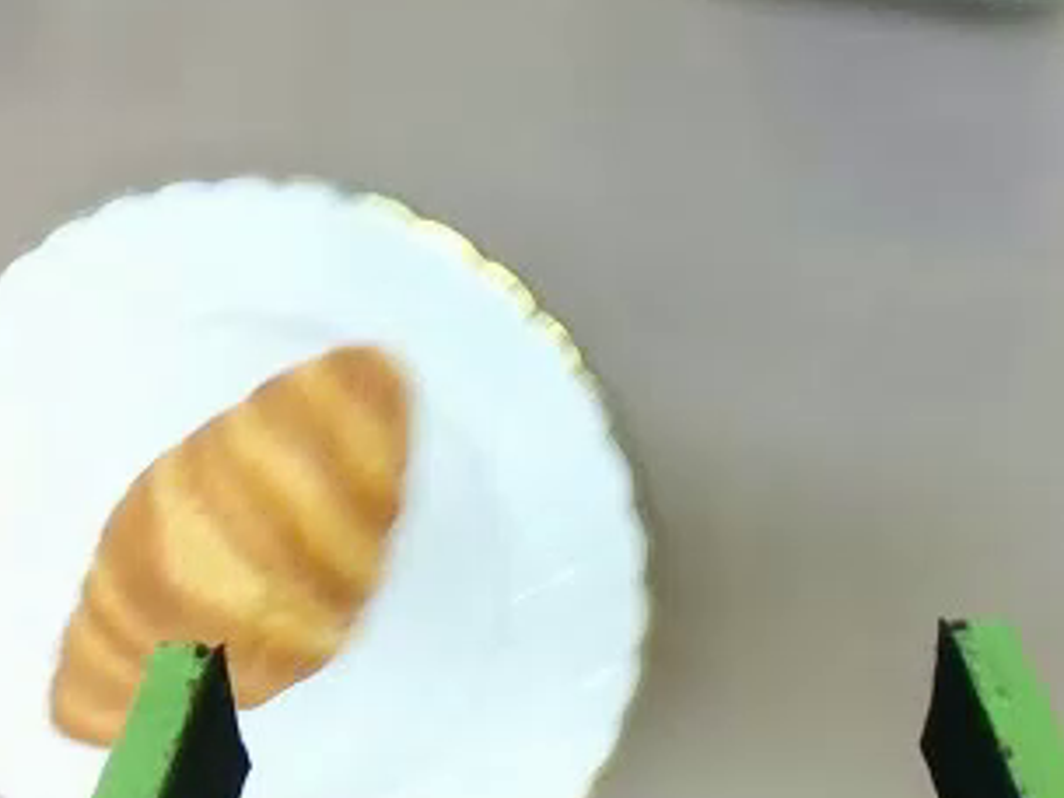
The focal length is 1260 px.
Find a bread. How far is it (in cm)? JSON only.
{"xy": [250, 533], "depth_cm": 30.6}
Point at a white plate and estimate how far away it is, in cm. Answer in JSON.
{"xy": [442, 747], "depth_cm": 33.8}
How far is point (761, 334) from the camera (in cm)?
33.7
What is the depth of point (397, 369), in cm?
33.4
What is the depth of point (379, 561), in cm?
32.8
